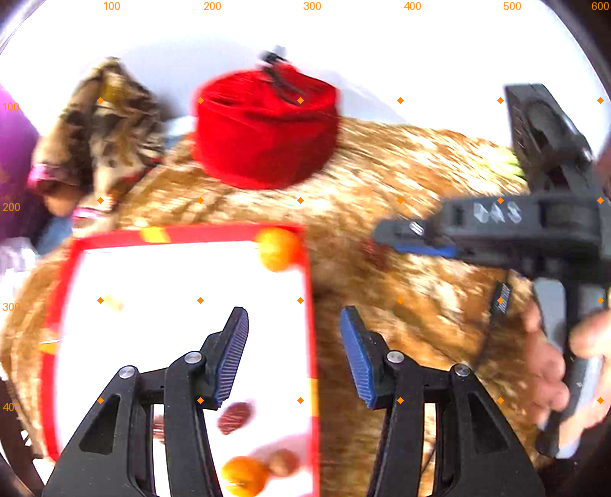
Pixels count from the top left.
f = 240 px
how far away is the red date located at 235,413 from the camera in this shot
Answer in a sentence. From the look of it, the red date located at 235,413 is 5.1 in from the camera.
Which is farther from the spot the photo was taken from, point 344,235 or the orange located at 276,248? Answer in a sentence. Between point 344,235 and the orange located at 276,248, the more distant from the lens is point 344,235.
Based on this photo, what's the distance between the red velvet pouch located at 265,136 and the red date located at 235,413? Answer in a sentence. A straight line from the red velvet pouch located at 265,136 to the red date located at 235,413 would be 8.6 in long.
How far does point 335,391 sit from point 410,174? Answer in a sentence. The distance from point 410,174 to point 335,391 is 9.2 in.
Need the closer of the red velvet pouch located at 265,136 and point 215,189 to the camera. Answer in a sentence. Between the red velvet pouch located at 265,136 and point 215,189, the one that comes first in depth is the red velvet pouch located at 265,136.
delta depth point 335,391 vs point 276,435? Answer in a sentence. Point 335,391 sits deeper in the scene than point 276,435, by 0.8 in.
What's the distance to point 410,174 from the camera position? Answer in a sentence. Point 410,174 lies at roughly 9.4 in from the camera.
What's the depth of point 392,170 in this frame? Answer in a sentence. The distance from the camera to point 392,170 comes out to 9.6 in.
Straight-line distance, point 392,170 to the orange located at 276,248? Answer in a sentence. The distance separating point 392,170 and the orange located at 276,248 is roughly 6.8 in.
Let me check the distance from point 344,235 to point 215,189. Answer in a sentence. As the crow flies, point 344,235 to point 215,189 is 5.7 in.
